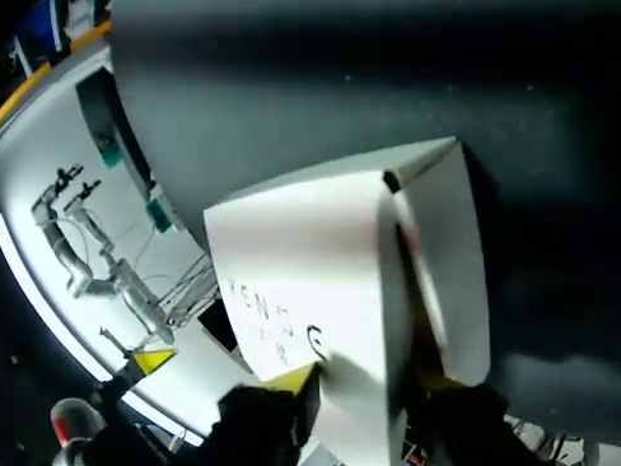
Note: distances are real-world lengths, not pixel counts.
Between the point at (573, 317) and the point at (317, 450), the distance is five thousand three hundred ninety-four millimetres.
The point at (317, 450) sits three thousand seven hundred forty-seven millimetres from the camera.
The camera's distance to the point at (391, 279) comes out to seventy-one millimetres.
